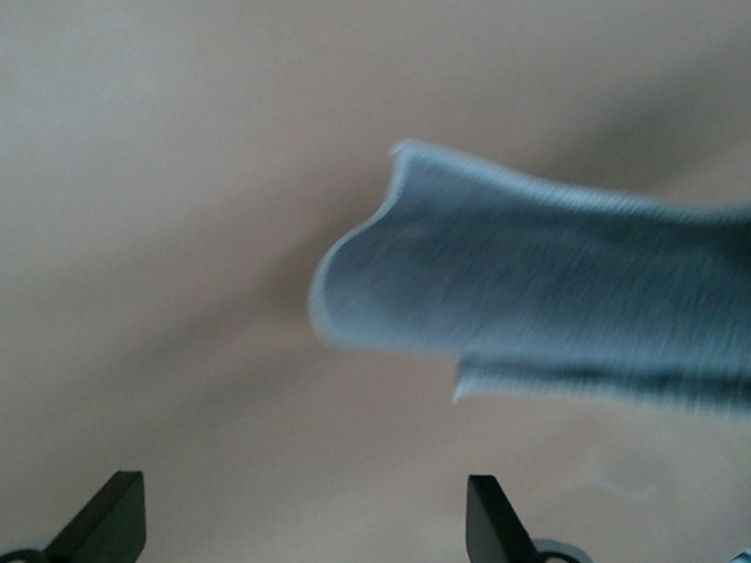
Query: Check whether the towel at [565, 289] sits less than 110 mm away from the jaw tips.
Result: No.
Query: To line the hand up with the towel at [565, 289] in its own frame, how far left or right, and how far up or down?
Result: 135 mm to the right, 44 mm up.
